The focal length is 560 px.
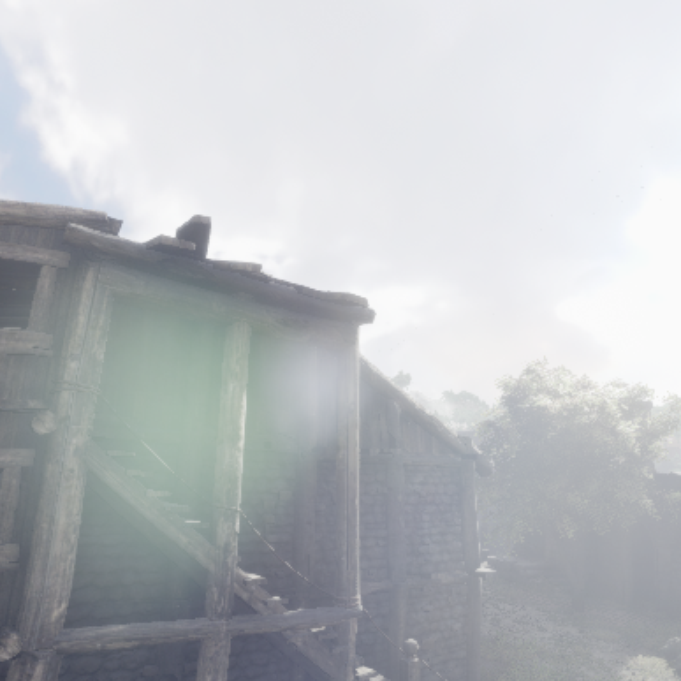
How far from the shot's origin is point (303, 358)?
1277cm

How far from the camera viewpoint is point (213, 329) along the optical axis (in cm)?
1184

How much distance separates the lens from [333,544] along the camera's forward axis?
12.3m

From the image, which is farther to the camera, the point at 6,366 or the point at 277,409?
the point at 277,409

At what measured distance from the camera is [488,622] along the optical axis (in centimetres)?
2077

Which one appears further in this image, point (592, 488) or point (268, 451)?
point (592, 488)

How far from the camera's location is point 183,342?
11491 mm

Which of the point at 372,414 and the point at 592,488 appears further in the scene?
the point at 592,488

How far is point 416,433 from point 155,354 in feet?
21.3

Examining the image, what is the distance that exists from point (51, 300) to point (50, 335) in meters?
0.51

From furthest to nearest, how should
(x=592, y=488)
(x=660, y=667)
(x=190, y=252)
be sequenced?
(x=592, y=488)
(x=660, y=667)
(x=190, y=252)

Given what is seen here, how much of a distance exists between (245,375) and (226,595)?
3445mm

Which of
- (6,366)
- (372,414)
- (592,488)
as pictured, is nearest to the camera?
(6,366)

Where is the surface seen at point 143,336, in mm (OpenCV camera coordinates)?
(-3627, -16, 11131)

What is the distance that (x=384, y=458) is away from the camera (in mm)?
13268

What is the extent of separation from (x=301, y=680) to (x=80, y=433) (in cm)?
688

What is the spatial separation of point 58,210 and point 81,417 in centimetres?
306

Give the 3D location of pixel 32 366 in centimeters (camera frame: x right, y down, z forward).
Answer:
(-420, 41, 837)

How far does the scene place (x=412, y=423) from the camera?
555 inches

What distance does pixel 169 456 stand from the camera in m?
10.9

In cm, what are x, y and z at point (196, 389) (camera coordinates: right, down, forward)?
(-272, 100, 1128)

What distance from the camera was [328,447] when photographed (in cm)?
1222

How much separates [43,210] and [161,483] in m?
5.04
